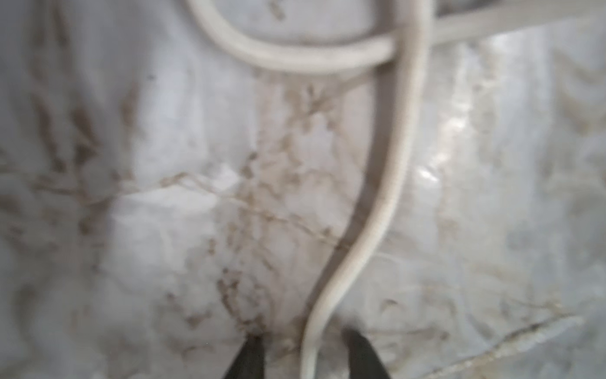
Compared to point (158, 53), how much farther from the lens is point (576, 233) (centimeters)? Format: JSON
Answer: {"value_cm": 2.0}
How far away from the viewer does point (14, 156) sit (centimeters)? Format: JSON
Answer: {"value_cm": 6.7}
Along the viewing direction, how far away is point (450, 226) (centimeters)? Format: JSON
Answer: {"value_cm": 7.8}
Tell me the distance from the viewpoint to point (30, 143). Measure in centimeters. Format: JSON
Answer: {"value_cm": 6.6}
